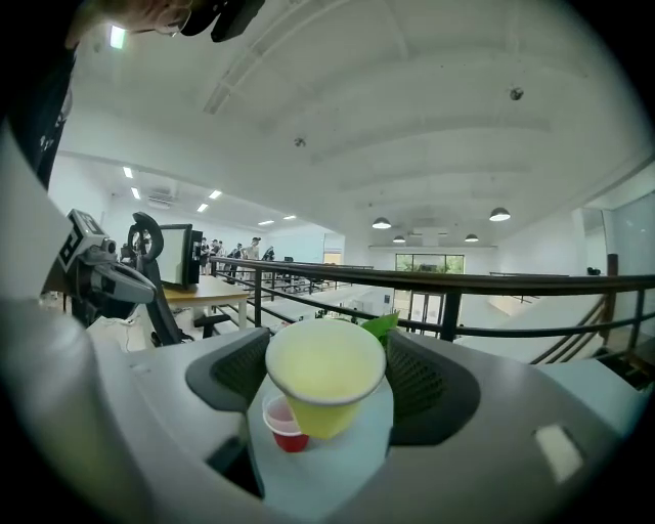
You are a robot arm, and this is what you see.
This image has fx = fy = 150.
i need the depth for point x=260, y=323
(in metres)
1.303 m
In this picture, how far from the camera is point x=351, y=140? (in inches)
112.9 in
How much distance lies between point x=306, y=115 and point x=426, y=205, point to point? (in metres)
4.854 m
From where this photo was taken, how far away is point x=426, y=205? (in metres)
4.936 m
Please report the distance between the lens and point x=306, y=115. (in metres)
2.215 m
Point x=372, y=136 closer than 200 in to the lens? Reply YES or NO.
YES
